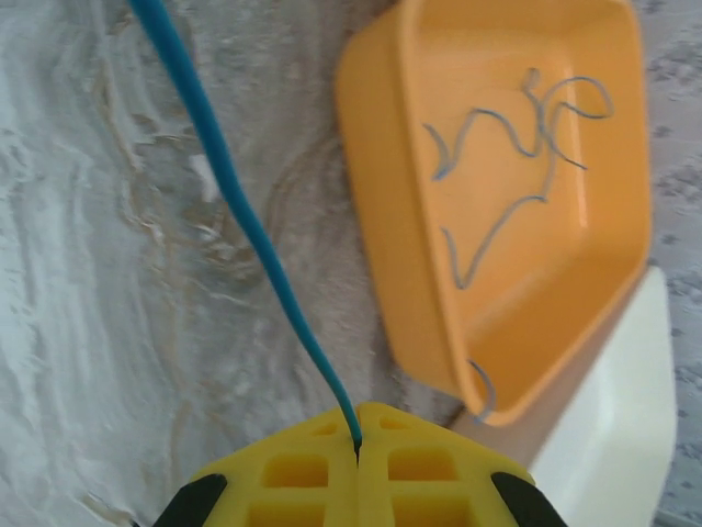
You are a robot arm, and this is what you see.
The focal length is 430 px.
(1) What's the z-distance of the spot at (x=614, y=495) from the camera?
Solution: 47.4cm
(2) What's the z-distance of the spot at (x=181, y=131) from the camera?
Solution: 18.8cm
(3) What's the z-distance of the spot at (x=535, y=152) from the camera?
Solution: 39.7cm
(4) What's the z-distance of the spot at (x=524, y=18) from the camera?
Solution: 30.7cm
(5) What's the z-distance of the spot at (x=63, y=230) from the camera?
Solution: 16.0cm
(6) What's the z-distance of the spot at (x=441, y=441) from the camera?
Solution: 7.3cm
